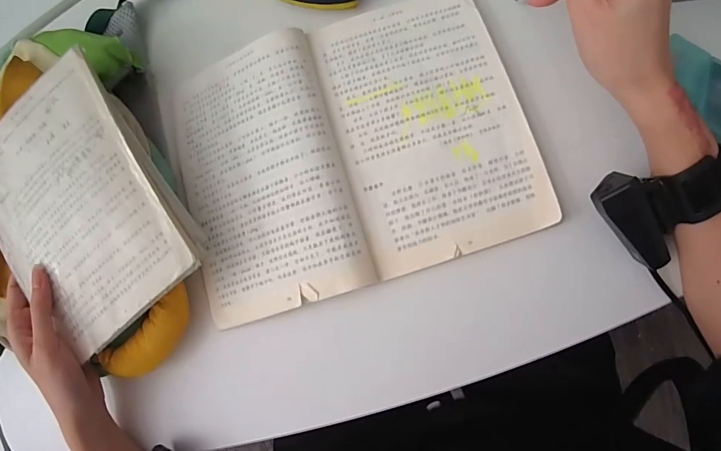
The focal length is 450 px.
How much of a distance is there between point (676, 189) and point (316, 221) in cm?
23.7

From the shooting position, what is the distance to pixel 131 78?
343 mm

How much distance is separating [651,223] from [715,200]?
4.8 cm

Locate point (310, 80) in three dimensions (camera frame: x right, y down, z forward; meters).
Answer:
(-0.039, -0.108, 0.326)

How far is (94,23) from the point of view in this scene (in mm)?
372

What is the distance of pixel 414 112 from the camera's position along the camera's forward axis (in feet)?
1.052

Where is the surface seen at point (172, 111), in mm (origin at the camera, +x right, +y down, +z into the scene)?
(-165, -98, 361)

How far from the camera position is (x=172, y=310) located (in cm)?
30.8

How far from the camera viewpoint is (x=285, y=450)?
1.704ft

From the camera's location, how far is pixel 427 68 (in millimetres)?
324

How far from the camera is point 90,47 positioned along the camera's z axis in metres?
0.334

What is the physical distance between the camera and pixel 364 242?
311 mm

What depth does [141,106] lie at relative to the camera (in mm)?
351

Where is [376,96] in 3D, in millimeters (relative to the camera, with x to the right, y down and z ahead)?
(11, -96, 327)

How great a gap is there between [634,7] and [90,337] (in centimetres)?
41.2
